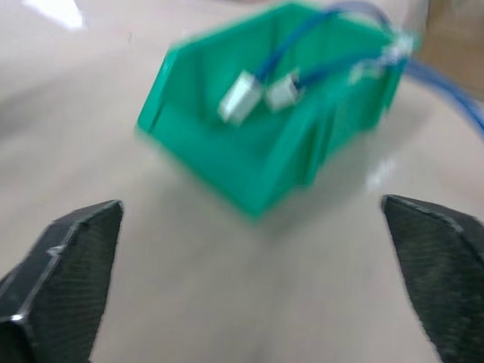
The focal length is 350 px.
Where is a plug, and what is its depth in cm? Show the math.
Location: (245, 94)
Endpoints: (225, 121), (255, 79)
Apparent size = √((255 - 225)² + (121 - 79)²) = 52 px
Real size ≈ 4.1 cm
Depth = focal length · real size / apparent size = 350 · 4.1 / 52 = 27.6 cm
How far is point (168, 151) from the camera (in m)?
0.239
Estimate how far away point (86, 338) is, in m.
0.073
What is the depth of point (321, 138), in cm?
21.0
